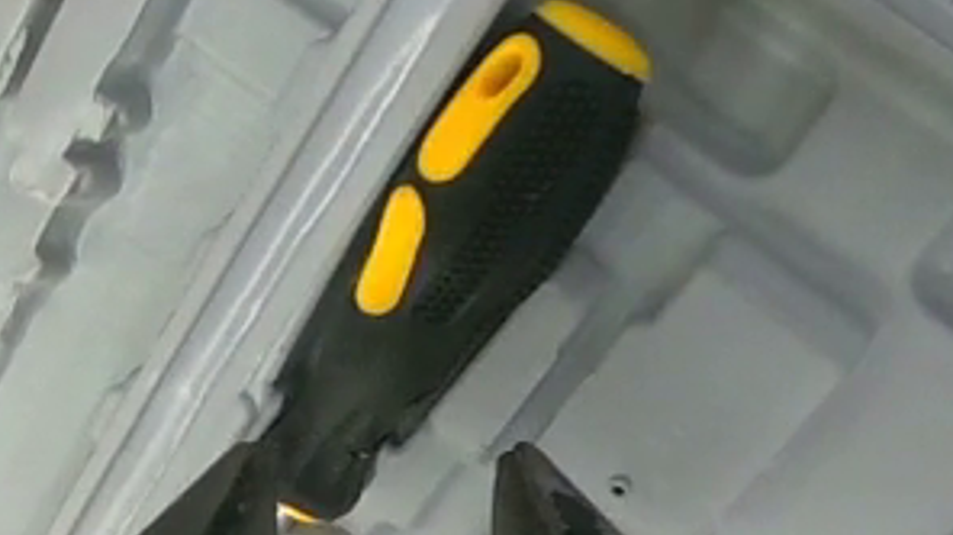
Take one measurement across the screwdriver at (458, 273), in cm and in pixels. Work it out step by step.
Actual span ≈ 2.4 cm
Opposite edges: (370, 214), (514, 310)
Span in pixels = sqrt((514 - 370)^2 + (310 - 214)^2) = 173 px
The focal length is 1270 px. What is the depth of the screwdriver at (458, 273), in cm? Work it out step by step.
Depth = focal length * actual span / span in pixels = 1270 * 2.4 / 173 = 17.6 cm
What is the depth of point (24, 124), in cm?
20.3
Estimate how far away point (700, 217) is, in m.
0.176
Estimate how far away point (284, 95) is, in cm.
19.4
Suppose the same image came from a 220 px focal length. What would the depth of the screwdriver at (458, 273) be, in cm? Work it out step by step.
Depth = focal length * actual span / span in pixels = 220 * 2.4 / 173 = 3.1 cm
